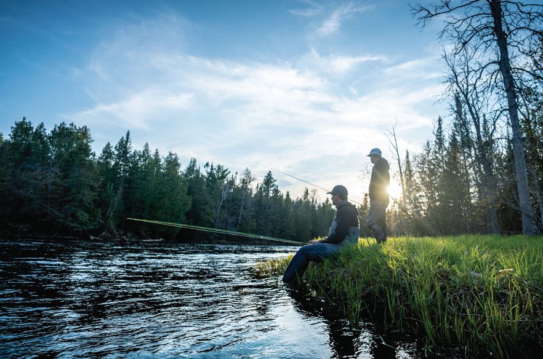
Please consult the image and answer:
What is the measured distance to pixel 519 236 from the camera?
905 cm

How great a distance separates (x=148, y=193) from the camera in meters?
53.0

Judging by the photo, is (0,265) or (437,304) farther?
(0,265)

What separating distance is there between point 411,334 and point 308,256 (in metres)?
2.74

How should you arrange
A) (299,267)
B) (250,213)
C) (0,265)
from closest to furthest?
(299,267)
(0,265)
(250,213)

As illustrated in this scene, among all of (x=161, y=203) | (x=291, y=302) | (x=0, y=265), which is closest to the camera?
(x=291, y=302)

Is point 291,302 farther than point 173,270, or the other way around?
point 173,270

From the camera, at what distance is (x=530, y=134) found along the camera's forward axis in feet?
29.8

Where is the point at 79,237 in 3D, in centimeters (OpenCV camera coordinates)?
(-2222, 672, 3303)

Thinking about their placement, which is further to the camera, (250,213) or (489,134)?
(250,213)

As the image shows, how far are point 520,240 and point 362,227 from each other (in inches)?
816

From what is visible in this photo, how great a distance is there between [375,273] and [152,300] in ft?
12.1

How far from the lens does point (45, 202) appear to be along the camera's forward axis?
37.9 m

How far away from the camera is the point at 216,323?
3.55m

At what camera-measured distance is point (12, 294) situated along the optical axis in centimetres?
469

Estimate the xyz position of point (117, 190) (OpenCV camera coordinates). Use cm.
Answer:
(-2950, 205, 5433)

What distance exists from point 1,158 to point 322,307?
161ft

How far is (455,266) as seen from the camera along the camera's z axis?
3887mm

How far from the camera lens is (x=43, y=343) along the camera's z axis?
9.03ft

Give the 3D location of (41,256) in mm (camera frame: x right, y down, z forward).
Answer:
(-8701, 2899, 10863)

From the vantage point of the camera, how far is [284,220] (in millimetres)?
74573

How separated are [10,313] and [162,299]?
1.91 meters

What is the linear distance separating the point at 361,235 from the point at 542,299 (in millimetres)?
30063
